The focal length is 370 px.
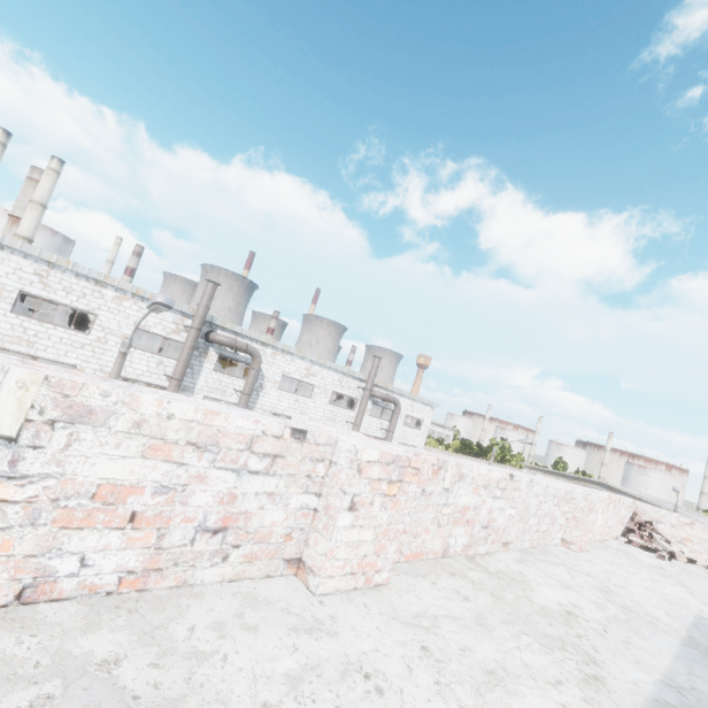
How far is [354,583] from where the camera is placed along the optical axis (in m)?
2.10

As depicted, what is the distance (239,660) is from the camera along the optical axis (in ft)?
4.41

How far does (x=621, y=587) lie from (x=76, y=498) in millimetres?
4979

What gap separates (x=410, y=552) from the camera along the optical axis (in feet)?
9.06

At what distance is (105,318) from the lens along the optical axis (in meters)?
17.6

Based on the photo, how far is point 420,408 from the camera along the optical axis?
3437 centimetres

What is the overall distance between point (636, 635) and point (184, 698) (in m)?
3.25

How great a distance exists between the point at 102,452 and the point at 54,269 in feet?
64.3

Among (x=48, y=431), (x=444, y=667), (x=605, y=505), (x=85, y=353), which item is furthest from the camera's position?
(x=85, y=353)

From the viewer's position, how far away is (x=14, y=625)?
120cm

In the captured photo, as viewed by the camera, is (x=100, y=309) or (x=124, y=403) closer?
(x=124, y=403)

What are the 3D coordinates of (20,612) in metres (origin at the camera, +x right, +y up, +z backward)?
(-1.15, -0.89, -1.26)

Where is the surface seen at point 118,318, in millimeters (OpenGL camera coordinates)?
(-11495, 1667, -17935)

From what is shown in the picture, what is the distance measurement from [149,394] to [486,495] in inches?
121

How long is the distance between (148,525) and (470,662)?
5.36 ft

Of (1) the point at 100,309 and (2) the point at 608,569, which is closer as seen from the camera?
(2) the point at 608,569

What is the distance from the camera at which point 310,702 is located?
4.13 feet

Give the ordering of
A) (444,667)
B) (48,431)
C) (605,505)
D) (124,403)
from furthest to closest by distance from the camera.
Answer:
1. (605,505)
2. (444,667)
3. (124,403)
4. (48,431)

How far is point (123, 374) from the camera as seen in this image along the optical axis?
1833 centimetres

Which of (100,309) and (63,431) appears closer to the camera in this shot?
(63,431)

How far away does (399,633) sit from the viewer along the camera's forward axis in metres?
1.82

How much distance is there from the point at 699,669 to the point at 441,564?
176cm

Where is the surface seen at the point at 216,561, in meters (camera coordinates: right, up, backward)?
(-0.66, -0.99, -1.74)
